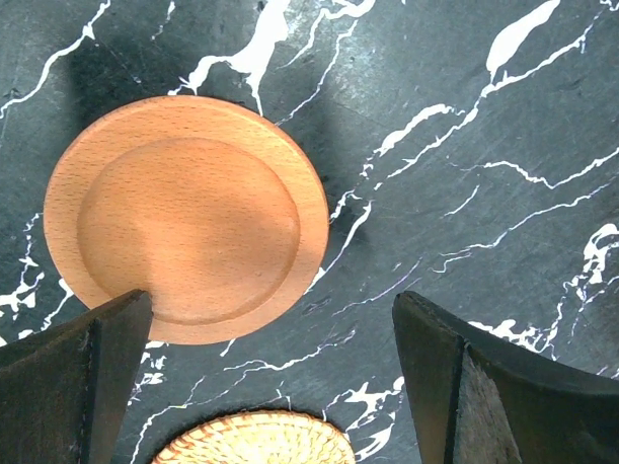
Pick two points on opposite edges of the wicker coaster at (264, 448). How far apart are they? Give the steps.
True span ≈ 9.0 cm
Opposite edges: (165, 448), (351, 448)
Span in the image = 351 - 165 = 186 px
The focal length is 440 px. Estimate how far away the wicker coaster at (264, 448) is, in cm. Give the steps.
Depth = focal length × true span / span in the image = 440 × 9.0 / 186 = 21.3 cm
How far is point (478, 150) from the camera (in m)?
0.15
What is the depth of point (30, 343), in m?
0.09
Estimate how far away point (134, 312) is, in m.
0.13
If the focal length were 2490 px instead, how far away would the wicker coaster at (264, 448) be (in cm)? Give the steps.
Depth = focal length × true span / span in the image = 2490 × 9.0 / 186 = 120.5 cm
